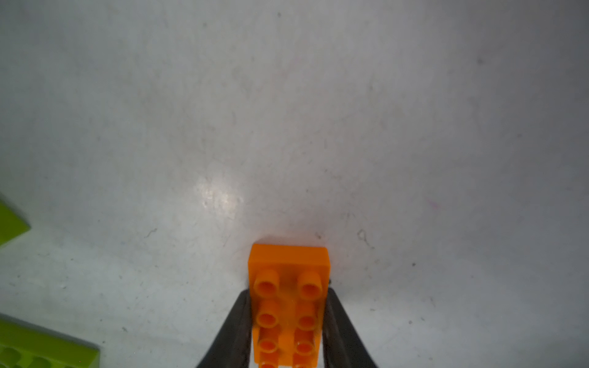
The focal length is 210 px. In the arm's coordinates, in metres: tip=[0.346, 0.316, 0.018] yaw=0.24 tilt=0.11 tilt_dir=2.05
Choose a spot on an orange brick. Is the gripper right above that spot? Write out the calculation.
Orange brick: pixel (289, 271)
Going straight down, the gripper lands at: (290, 302)
Offset right in the image ≈ 0.000 m
Offset up in the image ≈ 0.024 m
Image right, in the arm's axes = (cos(yaw), sin(yaw)) = (cos(0.24), sin(0.24)) = (0.971, 0.238)
Image up, in the arm's axes = (-sin(yaw), cos(yaw)) = (-0.238, 0.971)
Move = offset right · image right + offset up · image up = 0.000 · (0.971, 0.238) + 0.024 · (-0.238, 0.971) = (-0.006, 0.023) m
New position = tip + move = (0.346, 0.316) + (-0.006, 0.023) = (0.340, 0.339) m
Length of the move = √((-0.006)² + 0.023²) = 0.024 m
Lined up (within 0.02 m)? 0.024 ≥ 0.02, so no
